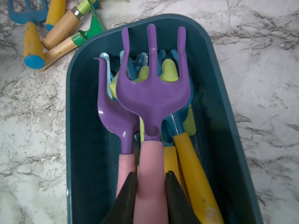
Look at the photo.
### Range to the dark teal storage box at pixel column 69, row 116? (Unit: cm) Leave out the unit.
14.2

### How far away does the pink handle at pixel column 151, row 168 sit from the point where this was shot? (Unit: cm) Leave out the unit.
8.4

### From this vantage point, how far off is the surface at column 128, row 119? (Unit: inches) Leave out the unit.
5.5

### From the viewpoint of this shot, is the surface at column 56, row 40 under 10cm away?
no

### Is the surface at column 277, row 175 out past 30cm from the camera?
no

